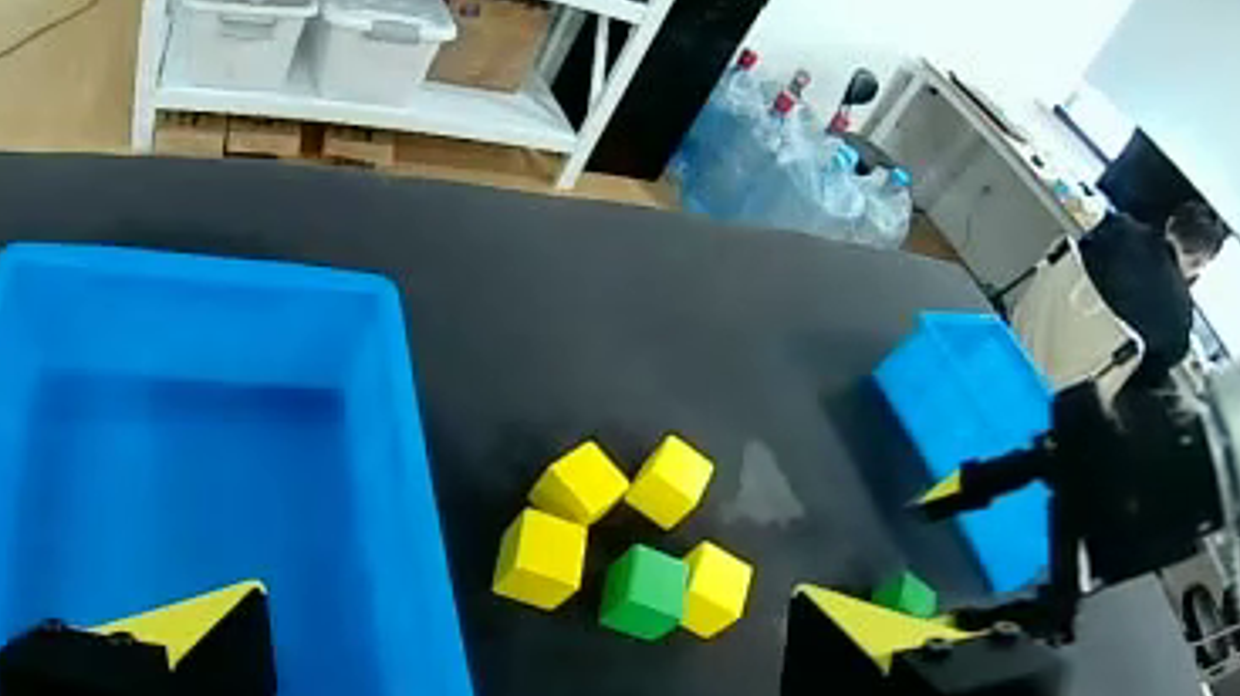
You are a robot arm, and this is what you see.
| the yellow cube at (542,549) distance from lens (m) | 0.290 |
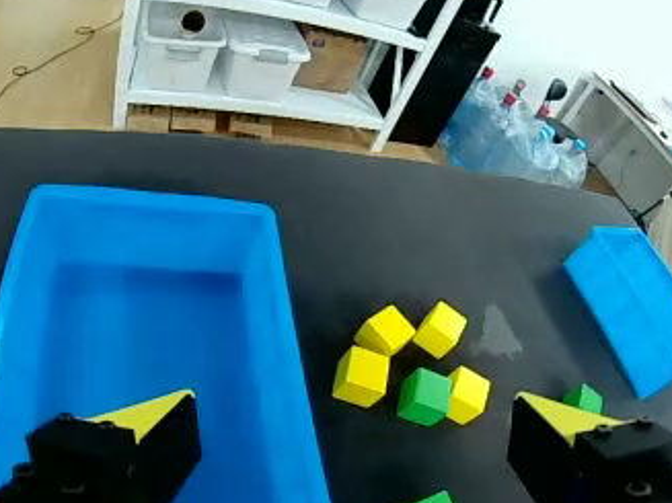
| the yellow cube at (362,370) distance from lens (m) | 0.290 |
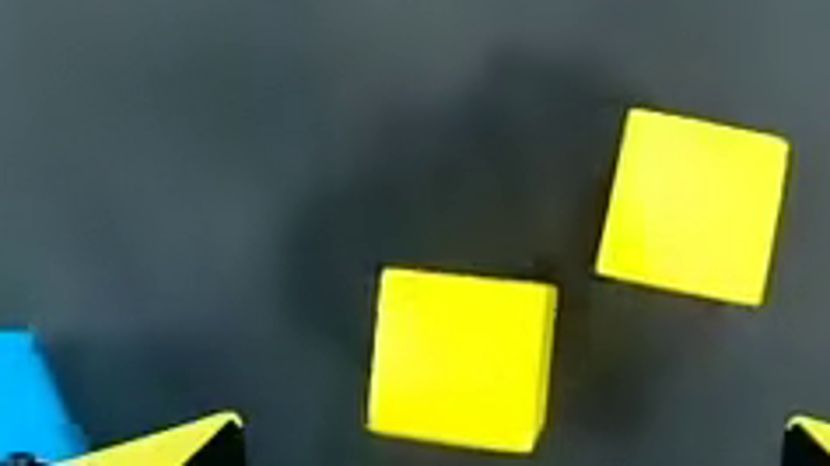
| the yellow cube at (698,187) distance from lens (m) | 0.127 |
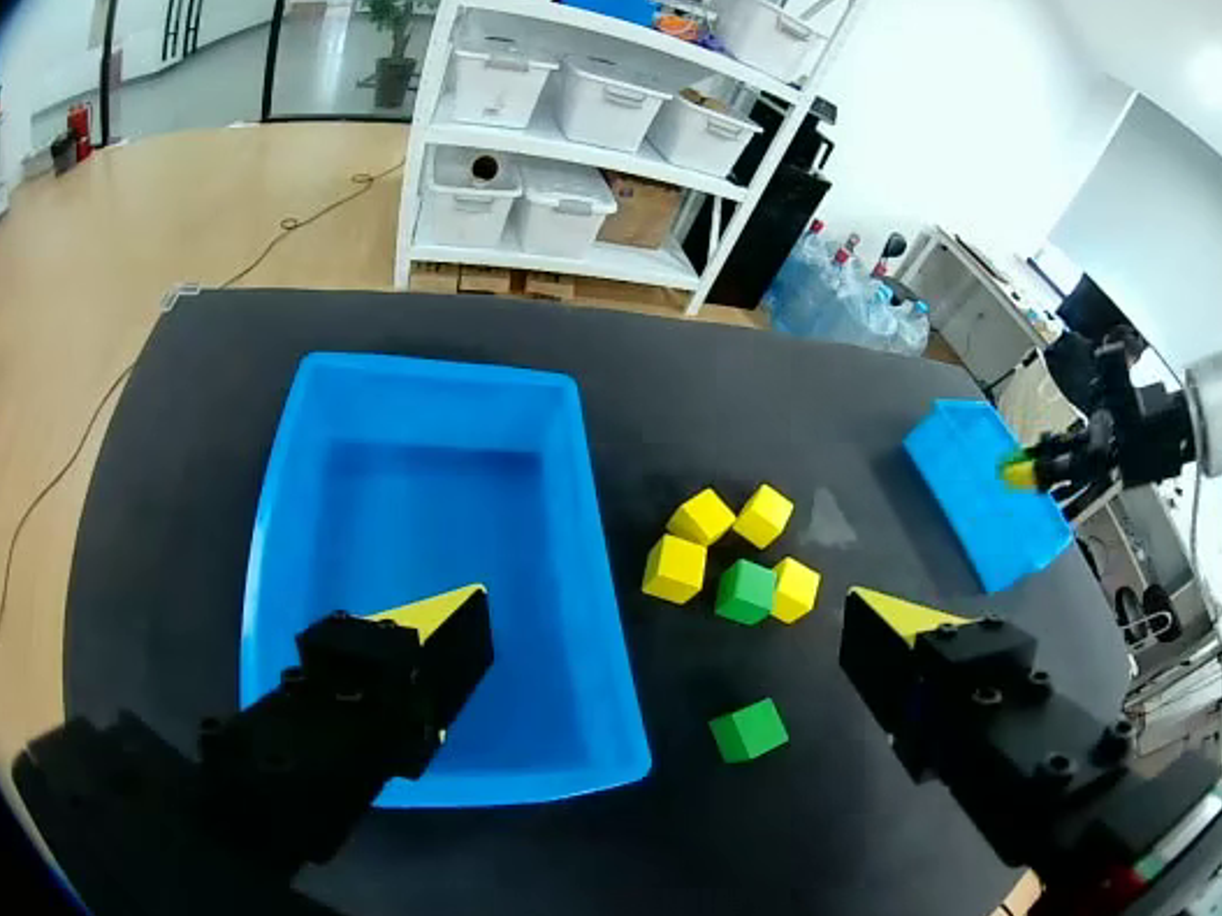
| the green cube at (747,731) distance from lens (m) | 0.227 |
